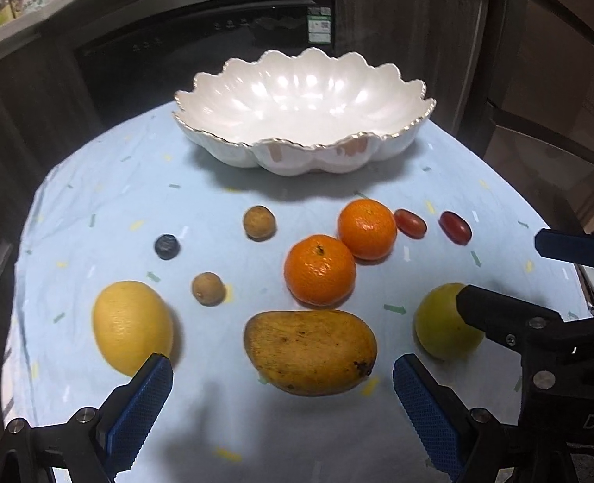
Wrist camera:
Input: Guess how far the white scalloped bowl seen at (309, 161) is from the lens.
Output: About 21.9cm from the camera.
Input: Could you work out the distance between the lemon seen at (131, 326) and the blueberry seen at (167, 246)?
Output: Around 9.2cm.
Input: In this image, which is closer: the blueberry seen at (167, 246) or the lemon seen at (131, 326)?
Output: The lemon is in front.
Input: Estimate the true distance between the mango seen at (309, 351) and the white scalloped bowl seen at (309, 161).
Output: Roughly 14.5cm.
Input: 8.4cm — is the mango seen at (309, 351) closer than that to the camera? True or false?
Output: False.
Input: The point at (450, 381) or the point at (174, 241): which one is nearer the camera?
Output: The point at (450, 381).
